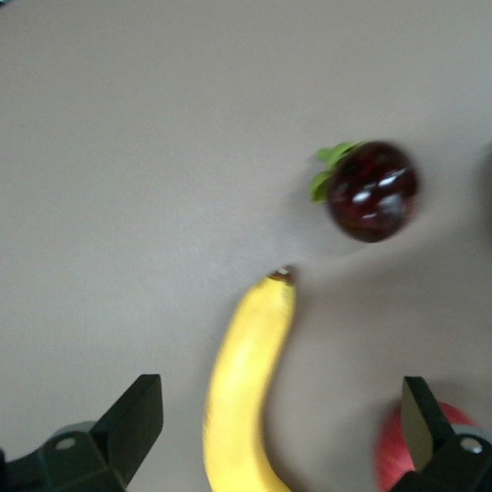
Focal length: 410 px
- In the wrist view, how should the gripper be shifted to sit in line with the dark purple fruit seen at (x=373, y=183)? (Unit: meters)
= right: 0.048; up: 0.090
- Still short of the banana after the jaws advance 0.035 m straight ahead? Yes or no?
= yes
- For a straight-on approach to the banana, what lateral and vertical repositioning does the gripper need first? (Unit: meters)
= left: 0.035; down: 0.087
- Would a 0.1 m advance of the TCP along its approach vector fall short of the dark purple fruit seen at (x=373, y=183)? Yes or no?
= no
